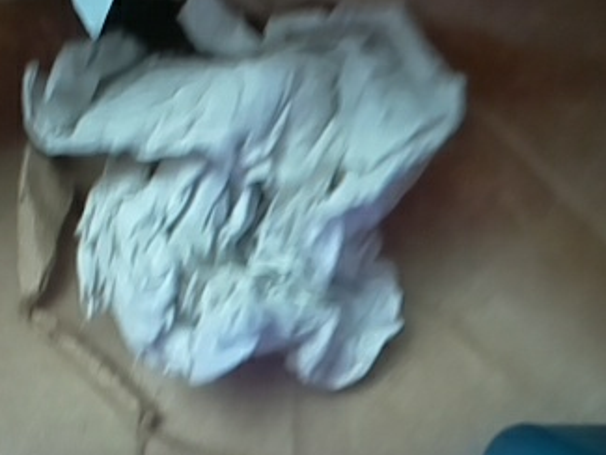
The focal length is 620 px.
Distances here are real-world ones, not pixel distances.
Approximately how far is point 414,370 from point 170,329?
4.4cm

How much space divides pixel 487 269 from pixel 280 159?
4.7 centimetres

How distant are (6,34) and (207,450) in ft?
0.286

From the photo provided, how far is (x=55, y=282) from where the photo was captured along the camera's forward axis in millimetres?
108

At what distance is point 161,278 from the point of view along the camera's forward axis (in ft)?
0.272

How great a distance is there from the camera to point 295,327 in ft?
0.289

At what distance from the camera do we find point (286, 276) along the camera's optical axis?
0.085 m

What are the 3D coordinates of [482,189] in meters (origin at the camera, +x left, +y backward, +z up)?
(-0.032, -0.114, 0.007)

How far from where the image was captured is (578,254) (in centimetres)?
10.9

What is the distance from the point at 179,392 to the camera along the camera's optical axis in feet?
0.330

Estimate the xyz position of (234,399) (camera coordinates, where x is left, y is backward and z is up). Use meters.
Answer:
(0.011, -0.101, -0.029)

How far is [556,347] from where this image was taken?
0.353 ft

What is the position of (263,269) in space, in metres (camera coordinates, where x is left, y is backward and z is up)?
(0.005, -0.085, -0.006)

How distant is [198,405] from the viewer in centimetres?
10.0

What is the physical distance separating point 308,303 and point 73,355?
0.045 metres

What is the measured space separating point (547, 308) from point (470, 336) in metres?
0.014

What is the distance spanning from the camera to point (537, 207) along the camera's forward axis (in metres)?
0.111

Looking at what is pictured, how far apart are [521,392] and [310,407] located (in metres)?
0.035
